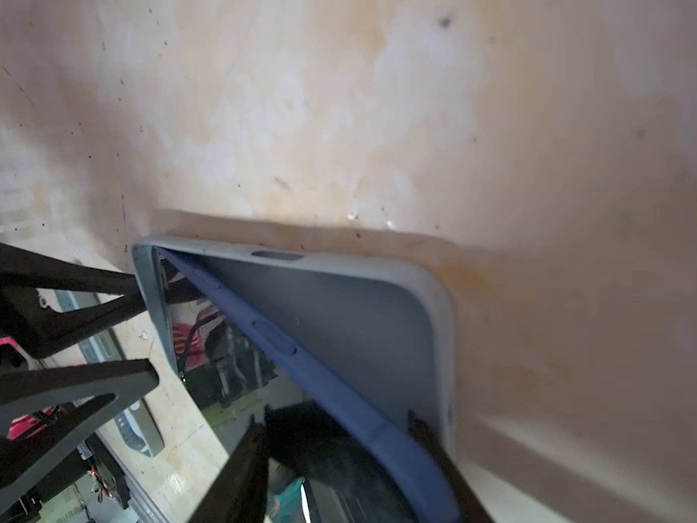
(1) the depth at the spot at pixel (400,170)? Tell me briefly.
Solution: The range from the camera to the spot at pixel (400,170) is 7.6 centimetres.
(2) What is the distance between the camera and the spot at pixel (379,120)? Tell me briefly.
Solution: The camera is separated from the spot at pixel (379,120) by 7.5 centimetres.
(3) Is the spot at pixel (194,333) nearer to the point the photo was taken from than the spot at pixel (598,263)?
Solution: nope
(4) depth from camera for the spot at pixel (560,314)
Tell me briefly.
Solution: From the viewpoint of this photo, the spot at pixel (560,314) is 6.8 centimetres away.
